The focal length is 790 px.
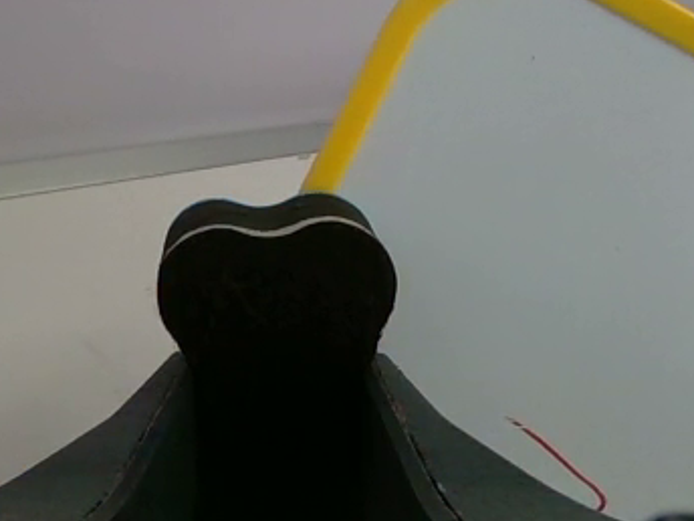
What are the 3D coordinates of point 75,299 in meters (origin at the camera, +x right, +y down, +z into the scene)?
(-0.134, 0.019, 0.383)

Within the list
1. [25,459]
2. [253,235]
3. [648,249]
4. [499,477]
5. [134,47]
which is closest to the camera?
[499,477]

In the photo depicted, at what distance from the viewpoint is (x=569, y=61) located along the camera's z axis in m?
0.137

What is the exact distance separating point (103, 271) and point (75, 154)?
8.4 centimetres

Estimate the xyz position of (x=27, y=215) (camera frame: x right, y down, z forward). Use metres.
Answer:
(-0.164, -0.023, 0.395)

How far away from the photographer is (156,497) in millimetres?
95

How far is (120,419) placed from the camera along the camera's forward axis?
106mm

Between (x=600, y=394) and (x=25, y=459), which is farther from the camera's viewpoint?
(x=25, y=459)

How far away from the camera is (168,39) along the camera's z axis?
1.314ft

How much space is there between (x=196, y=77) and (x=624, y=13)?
1.104 feet

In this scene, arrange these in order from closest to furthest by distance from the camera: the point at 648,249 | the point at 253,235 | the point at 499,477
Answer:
the point at 499,477, the point at 253,235, the point at 648,249

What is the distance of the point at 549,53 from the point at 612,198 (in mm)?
29

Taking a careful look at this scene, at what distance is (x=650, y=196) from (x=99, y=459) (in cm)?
10.7

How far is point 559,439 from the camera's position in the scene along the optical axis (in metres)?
0.172

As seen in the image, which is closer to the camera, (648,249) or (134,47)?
(648,249)

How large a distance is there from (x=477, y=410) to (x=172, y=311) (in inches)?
2.81

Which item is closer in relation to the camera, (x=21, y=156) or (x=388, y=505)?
(x=388, y=505)

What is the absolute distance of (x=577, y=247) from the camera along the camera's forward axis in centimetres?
15.1

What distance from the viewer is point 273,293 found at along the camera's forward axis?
13.0 centimetres

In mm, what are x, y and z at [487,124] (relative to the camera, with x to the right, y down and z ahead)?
(24, -24, 140)

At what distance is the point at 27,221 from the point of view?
1.290ft

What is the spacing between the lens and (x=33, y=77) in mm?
376
